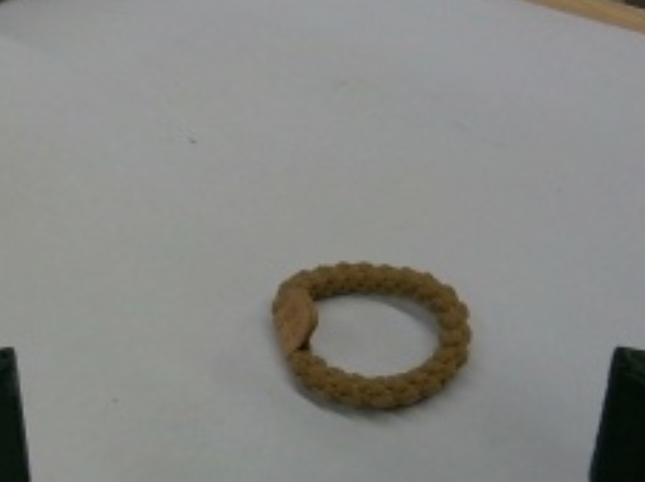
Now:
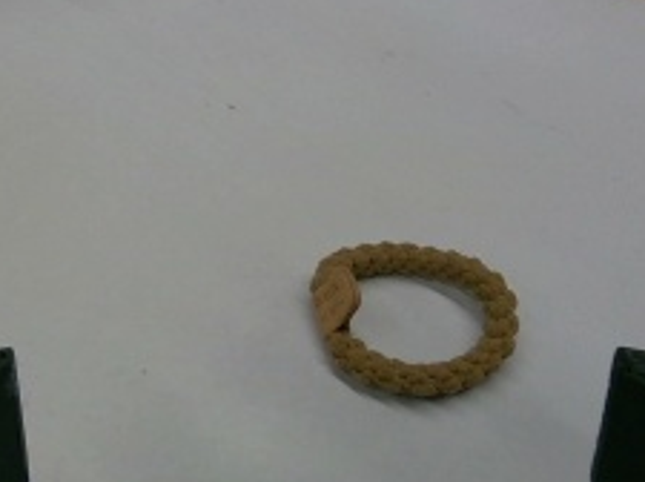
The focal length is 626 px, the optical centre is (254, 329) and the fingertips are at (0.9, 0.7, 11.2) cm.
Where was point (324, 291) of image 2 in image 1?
[284, 313]
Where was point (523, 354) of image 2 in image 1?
[477, 362]
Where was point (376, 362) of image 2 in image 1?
[336, 378]
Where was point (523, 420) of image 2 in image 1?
[482, 426]
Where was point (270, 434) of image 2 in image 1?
[238, 452]
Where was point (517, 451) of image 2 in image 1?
[476, 456]
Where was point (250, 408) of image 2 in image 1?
[218, 429]
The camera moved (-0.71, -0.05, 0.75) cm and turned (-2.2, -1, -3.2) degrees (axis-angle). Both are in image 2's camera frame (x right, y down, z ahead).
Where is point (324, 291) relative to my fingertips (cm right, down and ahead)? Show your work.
In image 1: (284, 313)
Lens distortion: small
Without the rotation = (284, 313) rotated by (2.2, 1, 3.2) degrees = (297, 291)
Disparity in x = 297 - 324 = -27 px
Pixels from centre = 297 - 254 = 43 px
Depth = (focal length * move right - pixels from centre * move ahead) / disparity = (626 * (-0.71) - 43 * 0.75) / (-27) = (-444.46 - 32.25) / (-27) = -476.71 / (-27) = 17.7 cm
Right of the camera = (x - centre x) * depth / focal length = (324 - 254) * 17.7 / 626 = 2.0 cm
Down from the camera = (y - centre y) * depth / focal length = (291 - 329) * 17.7 / 626 = -1.1 cm
From the fingertips = (right, down, depth) - fingertips = (2.0, -1.1, 17.7) - (0.9, 0.7, 11.2) = (1.1, -1.8, 6.5) cm
Between the fingers? no
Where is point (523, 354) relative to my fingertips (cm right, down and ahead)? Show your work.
In image 1: (477, 362)
Lens distortion: small
Without the rotation = (477, 362) rotated by (2.2, 1, 3.2) degrees = (487, 351)
Disparity in x = 487 - 523 = -36 px
Pixels from centre = 487 - 254 = 233 px
Depth = (focal length * move right - pixels from centre * move ahead) / disparity = (626 * (-0.71) - 233 * 0.75) / (-36) = (-444.46 - 174.75) / (-36) = -619.21 / (-36) = 17.2 cm
Right of the camera = (x - centre x) * depth / focal length = (523 - 254) * 17.2 / 626 = 7.4 cm
Down from the camera = (y - centre y) * depth / focal length = (354 - 329) * 17.2 / 626 = 0.7 cm
From the fingertips = (right, down, depth) - fingertips = (7.4, 0.7, 17.2) - (0.9, 0.7, 11.2) = (6.5, 0.0, 6.0) cm
Between the fingers? no
